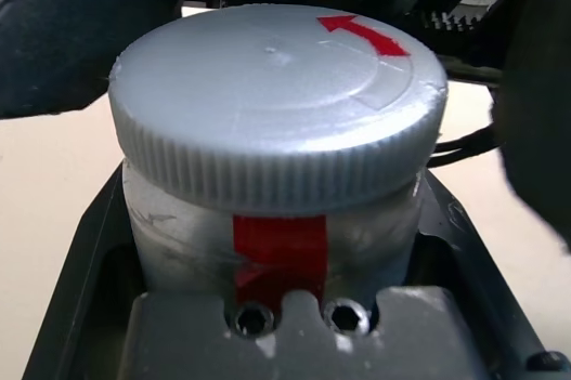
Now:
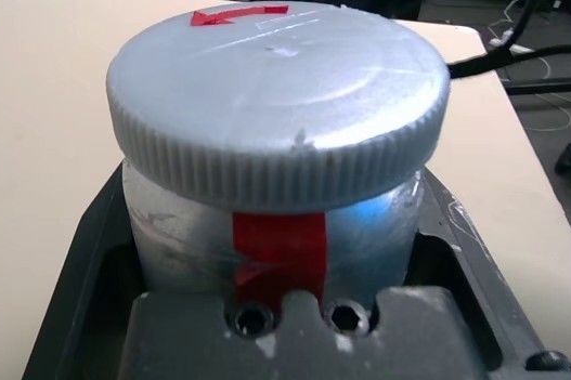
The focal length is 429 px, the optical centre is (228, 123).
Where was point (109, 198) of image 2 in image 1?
on the gripper
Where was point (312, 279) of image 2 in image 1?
on the gripper
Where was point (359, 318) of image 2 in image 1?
on the gripper
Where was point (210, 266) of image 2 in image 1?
on the gripper
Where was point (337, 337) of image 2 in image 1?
on the gripper
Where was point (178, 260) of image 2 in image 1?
on the gripper
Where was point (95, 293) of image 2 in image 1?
on the gripper
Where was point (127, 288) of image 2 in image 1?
on the gripper
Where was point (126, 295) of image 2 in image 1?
on the gripper
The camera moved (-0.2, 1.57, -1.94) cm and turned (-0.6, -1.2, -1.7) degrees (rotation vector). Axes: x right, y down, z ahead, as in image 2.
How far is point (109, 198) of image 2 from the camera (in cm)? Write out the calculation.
Match in image 1: it moves with the camera, so can't triangulate
Depth by eye ≈ 9.0 cm
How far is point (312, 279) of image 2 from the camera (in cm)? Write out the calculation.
Match in image 1: it moves with the camera, so can't triangulate
Depth by eye ≈ 6.9 cm
